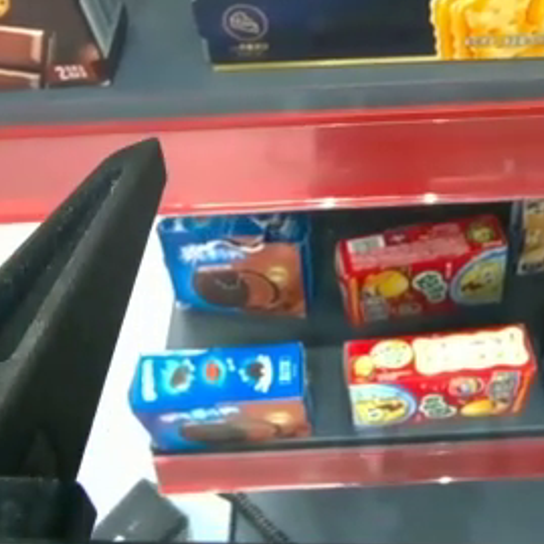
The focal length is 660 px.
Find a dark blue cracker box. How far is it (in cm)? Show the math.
Position in the image: (217, 399)
Opposite edges: (130, 403), (306, 393)
Span in the image = √((306 − 130)² + (403 − 393)²) = 176 px
Actual span ≈ 13.6 cm
Depth = focal length × actual span / span in the image = 660 × 13.6 / 176 = 51.0 cm
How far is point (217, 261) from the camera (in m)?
0.60
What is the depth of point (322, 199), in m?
0.26
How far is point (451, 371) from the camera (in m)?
0.51
